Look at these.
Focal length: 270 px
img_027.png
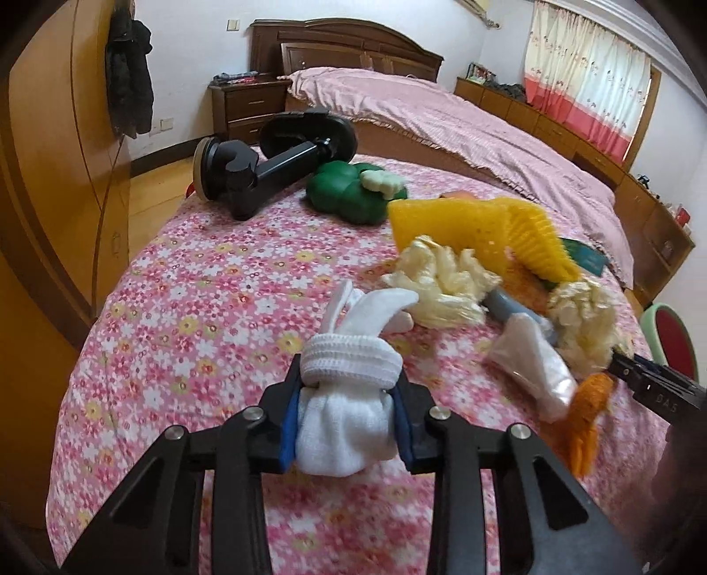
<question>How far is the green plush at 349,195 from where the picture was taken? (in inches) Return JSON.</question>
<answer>{"value_in": 8.4}</answer>
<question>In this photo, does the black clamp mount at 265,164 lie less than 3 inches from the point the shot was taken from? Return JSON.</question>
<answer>{"value": false}</answer>
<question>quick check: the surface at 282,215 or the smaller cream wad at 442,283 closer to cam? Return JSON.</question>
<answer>{"value": "smaller cream wad at 442,283"}</answer>
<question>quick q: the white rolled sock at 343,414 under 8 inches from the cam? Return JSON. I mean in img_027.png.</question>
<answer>{"value": true}</answer>
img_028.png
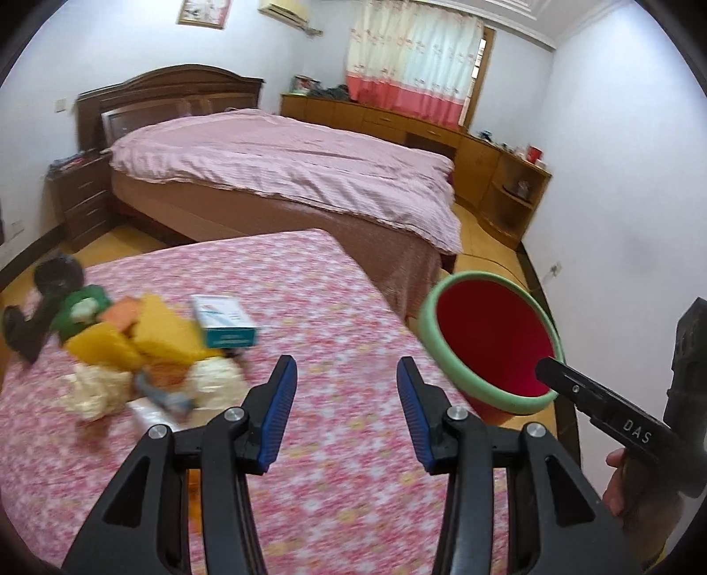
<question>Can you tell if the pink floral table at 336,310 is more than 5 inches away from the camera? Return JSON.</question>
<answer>{"value": true}</answer>
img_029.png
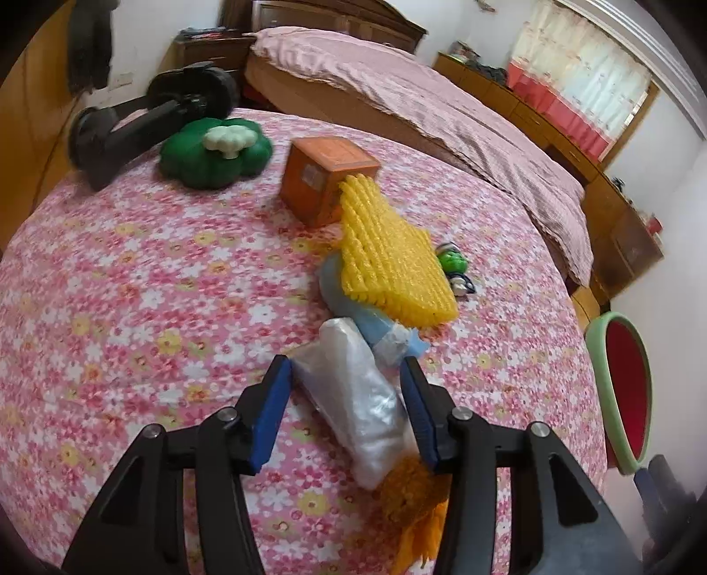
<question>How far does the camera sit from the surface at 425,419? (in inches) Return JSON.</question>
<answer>{"value_in": 3.0}</answer>
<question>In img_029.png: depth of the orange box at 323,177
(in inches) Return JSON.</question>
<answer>{"value_in": 5.6}</answer>
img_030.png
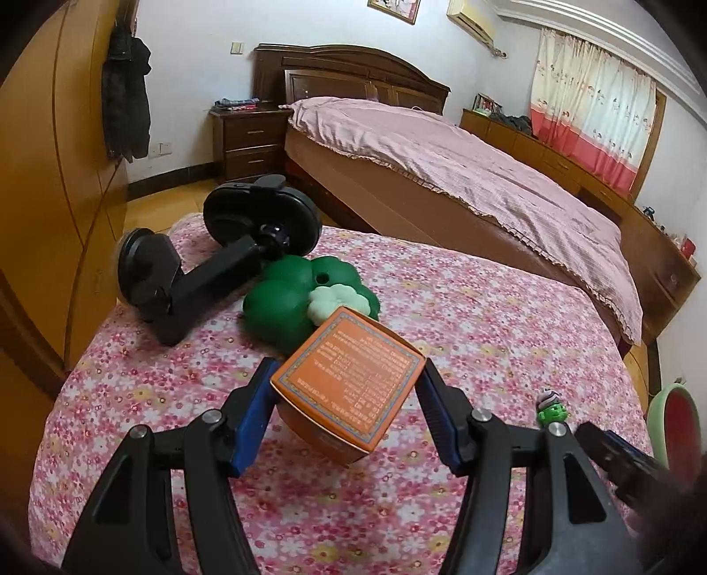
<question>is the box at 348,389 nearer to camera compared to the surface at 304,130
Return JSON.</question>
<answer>{"value": true}</answer>
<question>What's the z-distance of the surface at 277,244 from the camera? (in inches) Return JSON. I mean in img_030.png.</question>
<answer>{"value_in": 7.6}</answer>
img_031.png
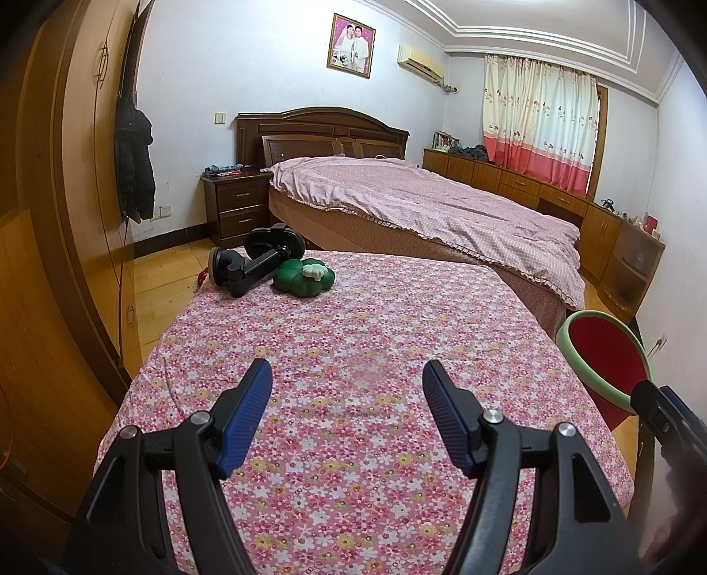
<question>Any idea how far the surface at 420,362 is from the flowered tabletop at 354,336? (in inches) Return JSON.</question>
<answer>{"value_in": 3.4}</answer>
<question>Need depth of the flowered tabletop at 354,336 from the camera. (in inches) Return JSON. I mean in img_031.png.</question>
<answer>{"value_in": 13.0}</answer>
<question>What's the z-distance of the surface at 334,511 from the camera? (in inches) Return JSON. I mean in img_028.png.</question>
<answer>{"value_in": 6.2}</answer>
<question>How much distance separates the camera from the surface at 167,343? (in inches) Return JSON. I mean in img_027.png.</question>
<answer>{"value_in": 5.0}</answer>
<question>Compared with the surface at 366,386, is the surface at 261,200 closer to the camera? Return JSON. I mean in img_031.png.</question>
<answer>{"value": false}</answer>
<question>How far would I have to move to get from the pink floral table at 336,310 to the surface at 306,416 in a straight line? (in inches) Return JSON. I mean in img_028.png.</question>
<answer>{"value_in": 5.5}</answer>
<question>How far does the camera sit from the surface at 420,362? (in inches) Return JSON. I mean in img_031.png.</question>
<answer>{"value_in": 11.7}</answer>
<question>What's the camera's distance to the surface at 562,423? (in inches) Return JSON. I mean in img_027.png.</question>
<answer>{"value_in": 4.8}</answer>
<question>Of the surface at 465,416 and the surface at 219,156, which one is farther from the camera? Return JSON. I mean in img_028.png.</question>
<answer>{"value": "surface at 219,156"}</answer>
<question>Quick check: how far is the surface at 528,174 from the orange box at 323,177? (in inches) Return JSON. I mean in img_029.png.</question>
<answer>{"value_in": 32.7}</answer>
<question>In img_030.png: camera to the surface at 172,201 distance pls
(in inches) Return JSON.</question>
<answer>{"value_in": 53.0}</answer>
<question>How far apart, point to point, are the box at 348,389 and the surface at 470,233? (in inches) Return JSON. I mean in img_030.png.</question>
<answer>{"value_in": 32.1}</answer>
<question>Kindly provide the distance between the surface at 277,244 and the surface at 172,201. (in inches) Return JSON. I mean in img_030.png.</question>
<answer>{"value_in": 64.5}</answer>
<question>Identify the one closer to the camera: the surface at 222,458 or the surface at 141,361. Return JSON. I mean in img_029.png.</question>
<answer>{"value": "surface at 222,458"}</answer>
